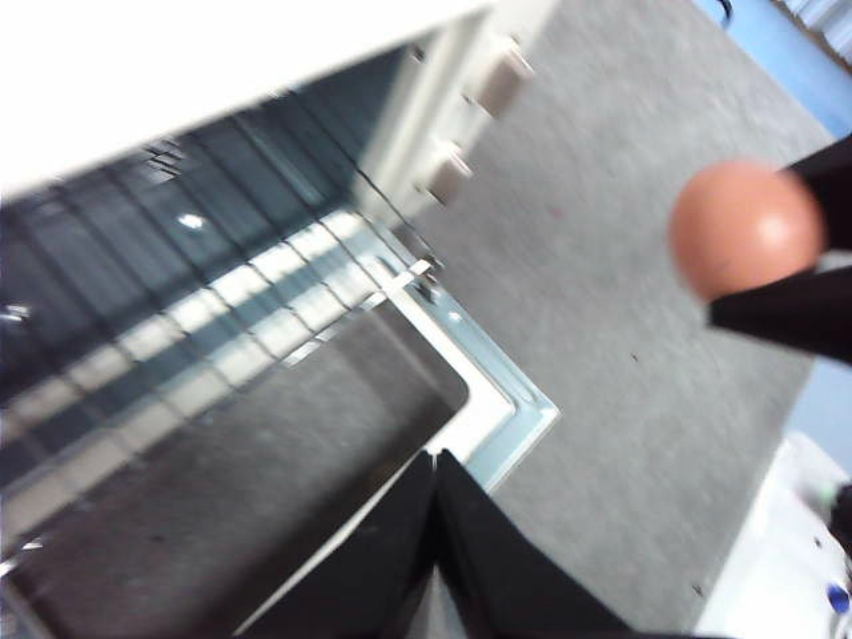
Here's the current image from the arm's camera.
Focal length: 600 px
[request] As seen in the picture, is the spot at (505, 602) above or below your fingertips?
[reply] below
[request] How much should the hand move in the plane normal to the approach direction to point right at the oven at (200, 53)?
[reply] left by 6.8 cm / up by 8.2 cm
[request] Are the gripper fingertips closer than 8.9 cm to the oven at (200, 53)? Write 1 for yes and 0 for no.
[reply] 0
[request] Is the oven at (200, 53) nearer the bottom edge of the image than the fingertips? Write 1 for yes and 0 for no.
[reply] 0
